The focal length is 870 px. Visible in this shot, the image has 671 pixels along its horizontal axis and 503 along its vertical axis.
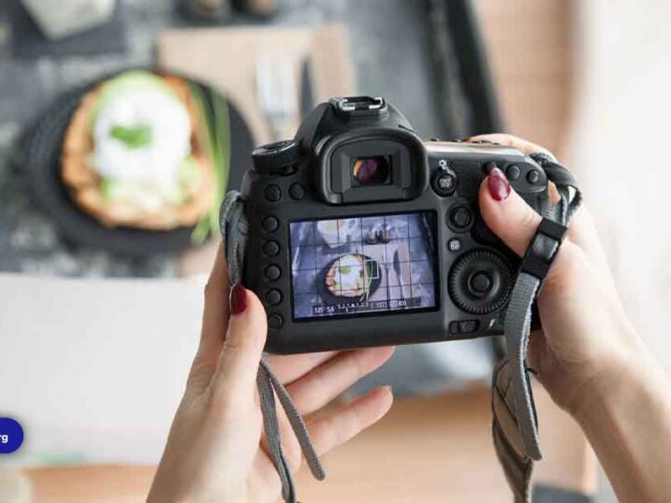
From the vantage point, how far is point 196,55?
1.14 meters

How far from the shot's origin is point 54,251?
1.06m

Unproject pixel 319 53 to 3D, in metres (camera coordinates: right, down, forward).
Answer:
(-0.02, -0.26, 1.15)

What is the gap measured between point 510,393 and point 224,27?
70 cm

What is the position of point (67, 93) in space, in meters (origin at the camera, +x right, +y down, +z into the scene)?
(-0.33, -0.20, 1.08)

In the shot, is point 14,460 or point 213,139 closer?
point 14,460

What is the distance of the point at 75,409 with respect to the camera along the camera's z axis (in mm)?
725

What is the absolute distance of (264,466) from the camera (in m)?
0.64

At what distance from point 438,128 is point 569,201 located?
1.90 feet

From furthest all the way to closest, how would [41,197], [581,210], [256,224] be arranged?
[41,197] > [581,210] > [256,224]

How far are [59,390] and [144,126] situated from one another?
415 millimetres

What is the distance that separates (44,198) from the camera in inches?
40.9

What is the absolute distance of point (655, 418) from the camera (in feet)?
1.92

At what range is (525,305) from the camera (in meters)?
0.55

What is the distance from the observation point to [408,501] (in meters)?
0.77

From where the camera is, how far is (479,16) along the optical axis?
3.90ft

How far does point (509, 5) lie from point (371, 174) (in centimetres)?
73

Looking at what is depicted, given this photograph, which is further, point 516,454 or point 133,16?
point 133,16

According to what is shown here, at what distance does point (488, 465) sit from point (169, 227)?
475 mm

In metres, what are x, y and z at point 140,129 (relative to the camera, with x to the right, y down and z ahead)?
(-0.23, -0.15, 1.03)

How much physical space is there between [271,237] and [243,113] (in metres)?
0.60

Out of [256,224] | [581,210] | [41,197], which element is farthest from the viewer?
[41,197]

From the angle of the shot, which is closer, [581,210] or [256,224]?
[256,224]
